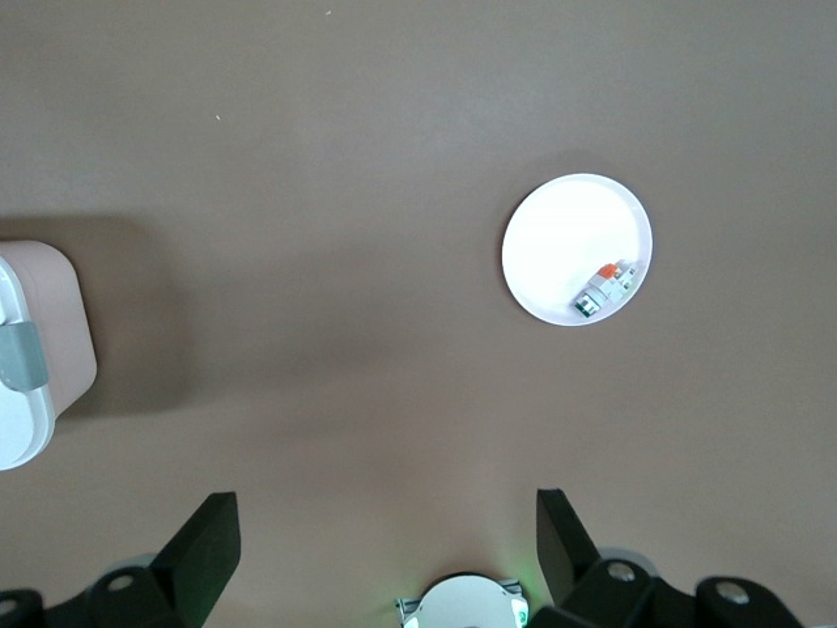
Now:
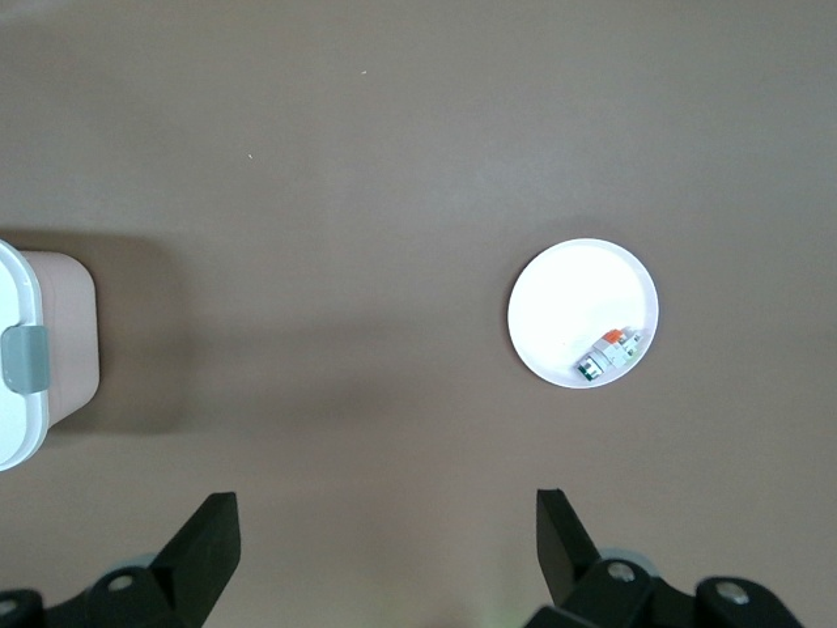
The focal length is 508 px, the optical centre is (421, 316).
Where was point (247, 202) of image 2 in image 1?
[221, 167]
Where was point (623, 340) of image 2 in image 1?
[618, 275]
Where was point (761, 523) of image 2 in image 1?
[756, 435]
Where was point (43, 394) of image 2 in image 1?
[44, 388]
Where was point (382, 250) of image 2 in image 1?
[368, 205]
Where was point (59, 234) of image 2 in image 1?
[27, 220]
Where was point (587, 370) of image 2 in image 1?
[584, 307]
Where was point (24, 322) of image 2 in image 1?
[10, 320]
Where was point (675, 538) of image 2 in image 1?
[675, 457]
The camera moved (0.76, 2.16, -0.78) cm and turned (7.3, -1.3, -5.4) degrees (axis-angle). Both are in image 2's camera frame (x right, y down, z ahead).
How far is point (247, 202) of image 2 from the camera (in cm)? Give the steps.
Match in image 1: (221, 167)
Lens distortion: small
Without the rotation = (221, 167) rotated by (-7.3, 1.3, 5.4) degrees = (251, 219)
Shift in y = 219 − 202 = 17 px
Pixels from centre = 219 − 316 = -97 px
Depth = (focal length × move down − pixels from centre × move ahead) ÷ shift = (508 × 2.16 − (-97) × (-0.78)) ÷ 17 = (1097.28 − 75.66) ÷ 17 = 1021.62 ÷ 17 = 60.1 cm
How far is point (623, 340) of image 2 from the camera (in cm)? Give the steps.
Match in image 1: (618, 275)
Lens distortion: small
Without the rotation = (618, 275) rotated by (-7.3, 1.3, 5.4) degrees = (631, 359)
Shift in y = 359 − 340 = 19 px
Pixels from centre = 359 − 316 = 43 px
Depth = (focal length × move down − pixels from centre × move ahead) ÷ shift = (508 × 2.16 − 43 × (-0.78)) ÷ 19 = (1097.28 − (-33.54)) ÷ 19 = 1130.82 ÷ 19 = 59.5 cm
